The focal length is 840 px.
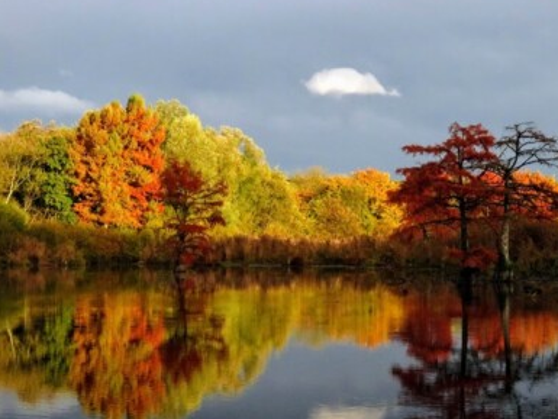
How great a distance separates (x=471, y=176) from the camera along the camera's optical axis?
23190 mm

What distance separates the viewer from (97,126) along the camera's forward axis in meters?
46.4

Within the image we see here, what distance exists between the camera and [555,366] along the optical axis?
9930 millimetres

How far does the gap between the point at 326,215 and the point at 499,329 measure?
52.0 m

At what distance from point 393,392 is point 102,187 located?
38.0 metres

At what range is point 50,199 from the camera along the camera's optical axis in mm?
48885

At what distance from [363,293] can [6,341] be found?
1105 centimetres

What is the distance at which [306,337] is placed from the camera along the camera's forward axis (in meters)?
12.7

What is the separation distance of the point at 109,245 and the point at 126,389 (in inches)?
1280

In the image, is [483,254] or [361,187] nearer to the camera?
[483,254]

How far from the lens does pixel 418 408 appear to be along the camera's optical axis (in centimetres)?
772

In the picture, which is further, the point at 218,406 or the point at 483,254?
the point at 483,254

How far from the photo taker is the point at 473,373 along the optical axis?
9.38 m

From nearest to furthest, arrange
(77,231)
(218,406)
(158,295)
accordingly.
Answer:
(218,406), (158,295), (77,231)

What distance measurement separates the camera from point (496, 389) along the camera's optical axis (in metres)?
8.54

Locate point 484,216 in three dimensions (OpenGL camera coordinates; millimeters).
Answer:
(5906, -214, -24402)

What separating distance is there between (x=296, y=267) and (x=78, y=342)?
79.2ft

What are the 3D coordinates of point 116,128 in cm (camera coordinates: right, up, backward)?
(-895, 447, -4588)

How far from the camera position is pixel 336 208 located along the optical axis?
65007mm

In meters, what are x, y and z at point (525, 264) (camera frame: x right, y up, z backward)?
(6.97, -1.57, -24.08)

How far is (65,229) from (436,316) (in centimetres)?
2879

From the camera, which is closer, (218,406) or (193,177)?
(218,406)

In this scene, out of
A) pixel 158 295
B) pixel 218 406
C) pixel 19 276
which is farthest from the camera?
pixel 19 276
